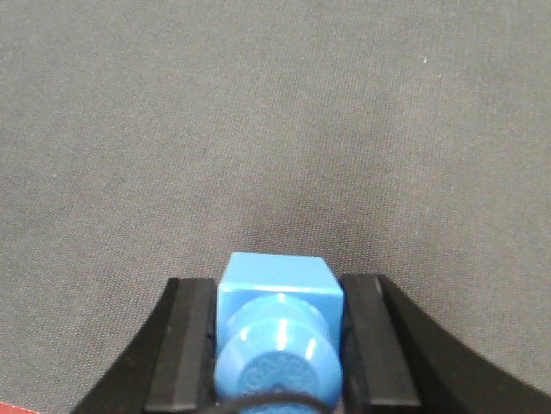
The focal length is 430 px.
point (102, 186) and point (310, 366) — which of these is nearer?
point (310, 366)

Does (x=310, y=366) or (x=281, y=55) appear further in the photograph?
(x=281, y=55)

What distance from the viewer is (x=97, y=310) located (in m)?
0.263

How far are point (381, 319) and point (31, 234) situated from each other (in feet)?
0.853

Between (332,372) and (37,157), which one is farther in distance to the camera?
(37,157)

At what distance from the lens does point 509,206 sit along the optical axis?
28.7cm

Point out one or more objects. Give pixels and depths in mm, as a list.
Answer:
- dark grey conveyor (257, 128): 307 mm
- blue block (281, 302): 95 mm

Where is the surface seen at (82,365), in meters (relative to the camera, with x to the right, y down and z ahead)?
(-0.113, 0.101, 0.252)

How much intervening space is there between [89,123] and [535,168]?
0.315 m

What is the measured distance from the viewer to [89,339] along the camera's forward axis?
0.257 metres

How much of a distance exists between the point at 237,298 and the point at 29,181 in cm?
25.2

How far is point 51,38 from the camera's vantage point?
0.332 metres

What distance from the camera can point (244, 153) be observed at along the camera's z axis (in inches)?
11.85

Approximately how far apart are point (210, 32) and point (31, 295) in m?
0.226

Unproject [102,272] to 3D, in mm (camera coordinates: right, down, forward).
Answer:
(-110, 50, 271)

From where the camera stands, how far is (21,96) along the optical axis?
314mm

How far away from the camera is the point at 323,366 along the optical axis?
0.086m

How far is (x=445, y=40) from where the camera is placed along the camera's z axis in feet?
1.098
